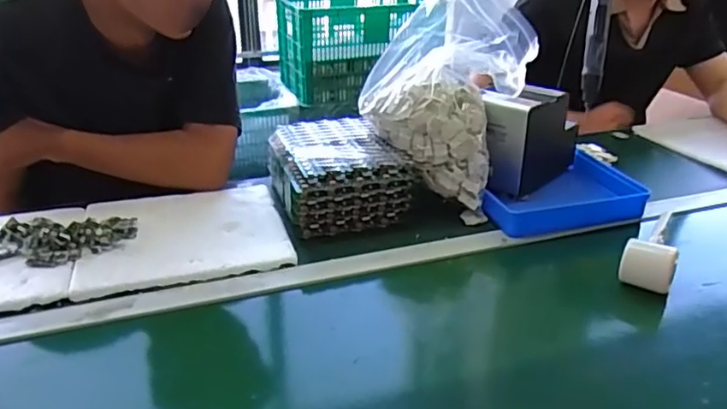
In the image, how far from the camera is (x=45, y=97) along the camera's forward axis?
3.045ft

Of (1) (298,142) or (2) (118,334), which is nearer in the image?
(1) (298,142)

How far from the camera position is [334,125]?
3.308 feet

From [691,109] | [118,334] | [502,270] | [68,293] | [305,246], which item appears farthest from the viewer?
[691,109]

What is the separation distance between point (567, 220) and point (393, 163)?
10.24 inches

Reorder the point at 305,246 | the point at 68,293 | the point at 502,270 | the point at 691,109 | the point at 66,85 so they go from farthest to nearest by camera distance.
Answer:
1. the point at 691,109
2. the point at 502,270
3. the point at 66,85
4. the point at 305,246
5. the point at 68,293

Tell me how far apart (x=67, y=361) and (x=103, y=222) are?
0.38 meters

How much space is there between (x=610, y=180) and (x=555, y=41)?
34.3cm

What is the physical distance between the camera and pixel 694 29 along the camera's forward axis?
130.6 cm

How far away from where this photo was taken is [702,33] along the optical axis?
51.44 inches

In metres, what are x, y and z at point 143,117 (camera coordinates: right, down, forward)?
(-0.356, -0.140, 0.977)

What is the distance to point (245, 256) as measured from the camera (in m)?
0.80

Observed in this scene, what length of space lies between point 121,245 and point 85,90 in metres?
0.30

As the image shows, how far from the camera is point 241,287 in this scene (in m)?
0.75

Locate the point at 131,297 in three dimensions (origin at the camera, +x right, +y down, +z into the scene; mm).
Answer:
(-279, 111, 727)

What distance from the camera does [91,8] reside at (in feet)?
2.91

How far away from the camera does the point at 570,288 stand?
110.5cm

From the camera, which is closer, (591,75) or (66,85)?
(66,85)

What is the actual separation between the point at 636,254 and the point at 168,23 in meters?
0.70

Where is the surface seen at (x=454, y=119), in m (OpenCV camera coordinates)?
(0.128, -0.120, 0.852)

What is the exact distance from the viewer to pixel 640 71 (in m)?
1.37

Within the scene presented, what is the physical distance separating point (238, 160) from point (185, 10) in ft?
6.13

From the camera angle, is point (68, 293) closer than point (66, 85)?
Yes
